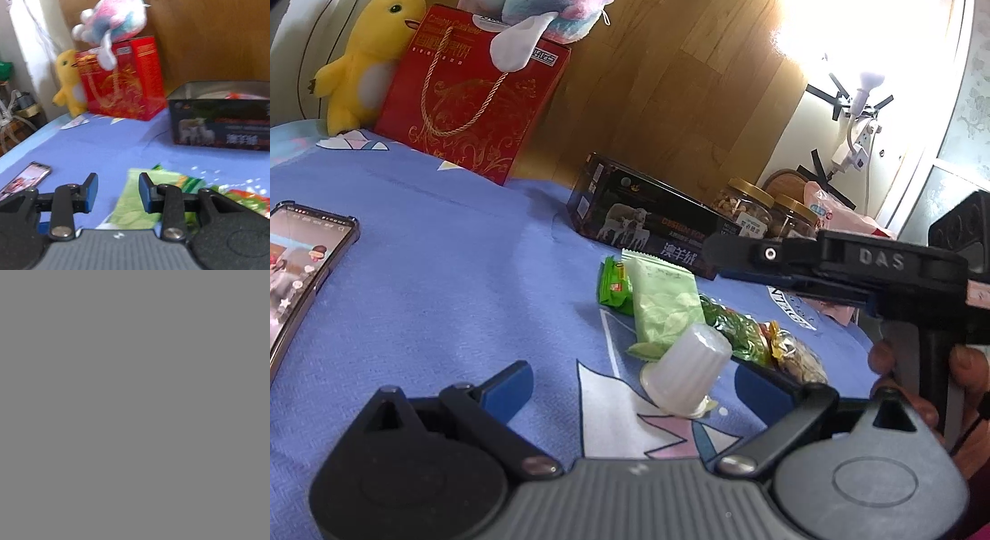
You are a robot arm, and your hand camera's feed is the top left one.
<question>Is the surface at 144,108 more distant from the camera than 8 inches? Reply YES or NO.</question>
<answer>YES.</answer>
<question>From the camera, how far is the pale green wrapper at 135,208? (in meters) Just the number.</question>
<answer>0.187</answer>
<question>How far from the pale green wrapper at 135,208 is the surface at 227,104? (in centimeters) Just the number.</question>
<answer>19.2</answer>
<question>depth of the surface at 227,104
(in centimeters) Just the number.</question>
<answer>25.2</answer>
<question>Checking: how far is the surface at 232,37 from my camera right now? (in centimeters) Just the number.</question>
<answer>34.3</answer>
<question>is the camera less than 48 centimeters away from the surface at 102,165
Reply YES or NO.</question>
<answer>YES.</answer>
